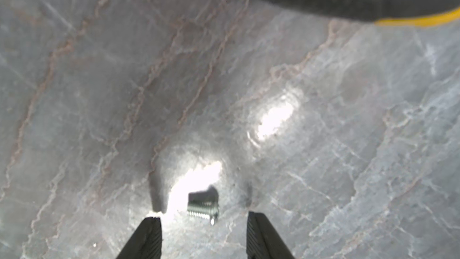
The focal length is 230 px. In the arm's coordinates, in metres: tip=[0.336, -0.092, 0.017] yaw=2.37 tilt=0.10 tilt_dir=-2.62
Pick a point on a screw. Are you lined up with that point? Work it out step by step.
Screw: pixel (198, 209)
Going straight down, the gripper lands at: (205, 214)
Gap right in the picture ≈ -0.003 m
Gap up in the picture ≈ 0.003 m
Picture right, in the arm's axes = (cos(yaw), sin(yaw)) = (cos(2.37), sin(2.37)) = (-0.717, 0.697)
Picture up, in the arm's axes = (-sin(yaw), cos(yaw)) = (-0.697, -0.717)
Move = gap right · picture right + gap up · picture up = -0.003 · (-0.717, 0.697) + 0.003 · (-0.697, -0.717) = (0.000, -0.004) m
Goal = tip + move = (0.336, -0.092) + (0.000, -0.004) = (0.336, -0.096) m
Length of the move = √(0.000² + (-0.004)²) = 0.004 m
Lined up (within 0.02 m)? 0.004 < 0.02, so yes
